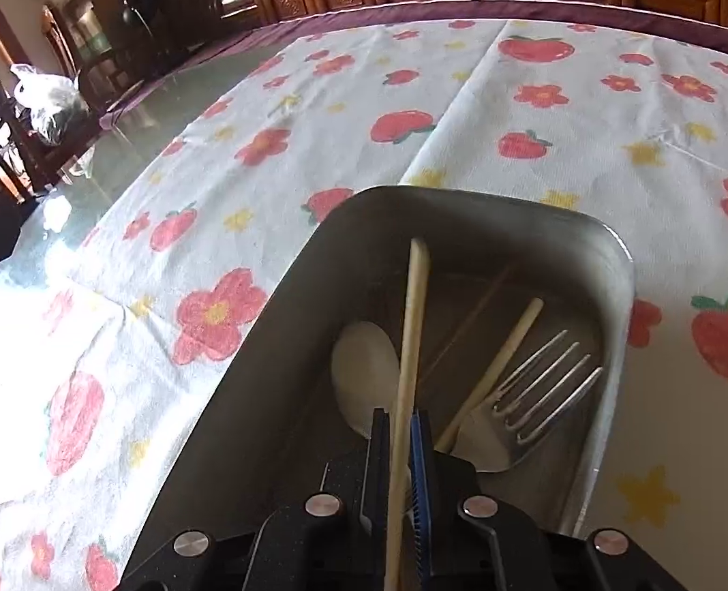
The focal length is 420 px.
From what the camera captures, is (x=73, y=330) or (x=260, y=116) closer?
(x=73, y=330)

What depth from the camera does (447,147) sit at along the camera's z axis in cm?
27.3

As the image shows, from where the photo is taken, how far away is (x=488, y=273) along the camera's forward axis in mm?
185

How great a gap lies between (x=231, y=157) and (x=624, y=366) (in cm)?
35.2

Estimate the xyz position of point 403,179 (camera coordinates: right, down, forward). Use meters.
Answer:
(0.025, -0.075, 0.264)

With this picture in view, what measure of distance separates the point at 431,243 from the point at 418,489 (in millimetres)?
123

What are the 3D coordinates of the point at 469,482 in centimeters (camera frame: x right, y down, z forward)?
(2.4, 4.3, 8.8)

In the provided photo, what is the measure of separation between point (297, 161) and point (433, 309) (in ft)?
0.620

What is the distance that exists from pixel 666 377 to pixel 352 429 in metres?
0.136

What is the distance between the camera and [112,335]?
0.264 m

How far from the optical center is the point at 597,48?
1.086 feet

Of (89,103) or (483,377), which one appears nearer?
(483,377)

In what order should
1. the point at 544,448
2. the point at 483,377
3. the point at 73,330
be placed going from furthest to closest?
the point at 73,330, the point at 483,377, the point at 544,448

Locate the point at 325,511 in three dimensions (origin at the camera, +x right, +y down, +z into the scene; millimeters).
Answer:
(-8, 43, 76)

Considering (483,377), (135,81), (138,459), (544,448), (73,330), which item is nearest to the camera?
(544,448)

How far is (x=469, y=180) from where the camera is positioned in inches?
9.68

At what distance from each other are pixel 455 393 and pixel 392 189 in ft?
0.293

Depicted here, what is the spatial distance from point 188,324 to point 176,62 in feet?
5.193

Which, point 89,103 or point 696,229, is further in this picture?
point 89,103

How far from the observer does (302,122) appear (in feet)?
1.182

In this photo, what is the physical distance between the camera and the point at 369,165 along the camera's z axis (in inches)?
11.22

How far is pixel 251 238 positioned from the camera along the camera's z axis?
0.898ft

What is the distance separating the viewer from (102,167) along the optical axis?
20.39 inches
